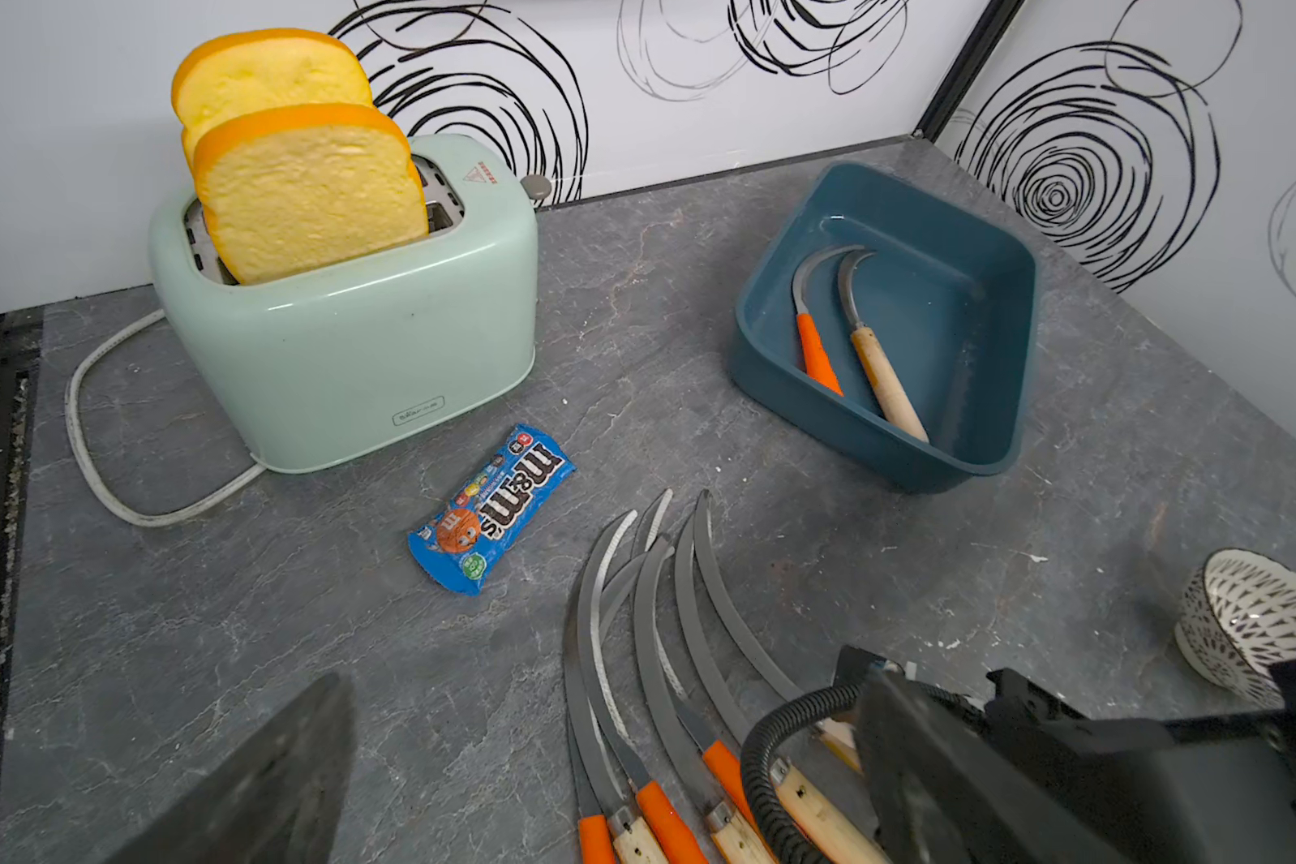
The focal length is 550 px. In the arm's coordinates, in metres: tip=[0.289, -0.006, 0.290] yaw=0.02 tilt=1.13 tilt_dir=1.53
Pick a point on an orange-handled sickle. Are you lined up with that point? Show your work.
Orange-handled sickle: at (672, 831)
Spot straight below the gripper: (540, 789)
Offset right in the picture ≈ 0.075 m
Offset up in the picture ≈ -0.019 m
Picture right, in the arm's axes = (cos(yaw), sin(yaw)) = (cos(0.02), sin(0.02)) = (1.000, 0.020)
Picture up, in the arm's axes = (-sin(yaw), cos(yaw)) = (-0.020, 1.000)
Move = offset right · picture right + offset up · picture up = 0.075 · (1.000, 0.020) + (-0.019) · (-0.020, 1.000) = (0.075, -0.017) m
Target = tip + move = (0.289, -0.006) + (0.075, -0.017) = (0.364, -0.023) m
Distance to move = √(0.075² + (-0.017)²) = 0.077 m
Lined up (within 0.02 m)? 0.077 ≥ 0.02, so no
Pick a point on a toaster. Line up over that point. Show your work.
Toaster: at (343, 354)
Spot straight below the gripper: (540, 789)
Offset right in the picture ≈ -0.137 m
Offset up in the picture ≈ 0.194 m
Picture right, in the arm's axes = (cos(yaw), sin(yaw)) = (cos(0.02), sin(0.02)) = (1.000, 0.020)
Picture up, in the arm's axes = (-sin(yaw), cos(yaw)) = (-0.020, 1.000)
Move = offset right · picture right + offset up · picture up = -0.137 · (1.000, 0.020) + 0.194 · (-0.020, 1.000) = (-0.141, 0.191) m
Target = tip + move = (0.289, -0.006) + (-0.141, 0.191) = (0.148, 0.185) m
Distance to move = √((-0.141)² + 0.191²) = 0.237 m
Lined up to begin with (within 0.02 m)? 0.237 ≥ 0.02, so no
